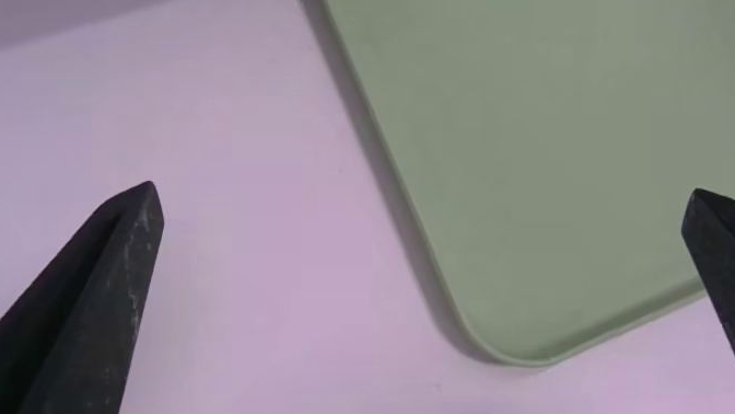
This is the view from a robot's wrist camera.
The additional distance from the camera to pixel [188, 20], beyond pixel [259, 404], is 4.7cm.
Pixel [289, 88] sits 33.8cm from the camera.
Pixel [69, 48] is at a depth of 32.8cm.
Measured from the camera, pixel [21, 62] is 32.3cm away.
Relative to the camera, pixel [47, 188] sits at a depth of 30.8cm.
